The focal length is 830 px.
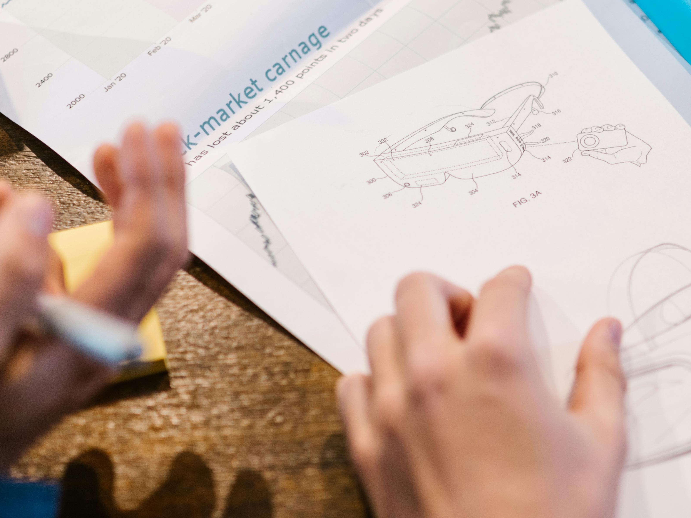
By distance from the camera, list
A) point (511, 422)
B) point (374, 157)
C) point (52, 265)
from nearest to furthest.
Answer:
point (511, 422), point (52, 265), point (374, 157)

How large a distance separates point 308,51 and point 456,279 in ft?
0.72

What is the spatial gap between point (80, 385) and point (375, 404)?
0.44 feet

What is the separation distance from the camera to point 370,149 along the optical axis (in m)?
0.54

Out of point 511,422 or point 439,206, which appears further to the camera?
point 439,206

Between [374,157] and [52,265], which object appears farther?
[374,157]

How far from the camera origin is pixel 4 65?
2.04ft

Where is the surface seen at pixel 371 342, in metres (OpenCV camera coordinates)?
(0.01, 0.04, 0.44)

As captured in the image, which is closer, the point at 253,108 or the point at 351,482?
the point at 351,482

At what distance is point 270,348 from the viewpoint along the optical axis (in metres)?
0.49

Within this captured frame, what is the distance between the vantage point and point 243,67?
60 cm

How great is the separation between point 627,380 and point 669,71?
234 mm

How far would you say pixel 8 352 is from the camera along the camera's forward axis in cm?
37

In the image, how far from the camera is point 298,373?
481 millimetres

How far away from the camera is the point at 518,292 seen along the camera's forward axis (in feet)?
1.44

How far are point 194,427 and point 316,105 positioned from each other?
0.23m

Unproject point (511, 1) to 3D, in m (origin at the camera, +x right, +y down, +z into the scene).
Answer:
(0.12, -0.19, 0.60)

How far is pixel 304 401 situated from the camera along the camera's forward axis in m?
0.47

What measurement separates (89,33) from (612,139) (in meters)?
0.38

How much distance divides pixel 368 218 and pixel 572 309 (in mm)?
137

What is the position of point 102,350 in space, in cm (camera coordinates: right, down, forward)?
(-9, 4, 35)

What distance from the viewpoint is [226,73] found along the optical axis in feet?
1.96

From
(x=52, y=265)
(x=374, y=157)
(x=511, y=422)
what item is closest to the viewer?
(x=511, y=422)
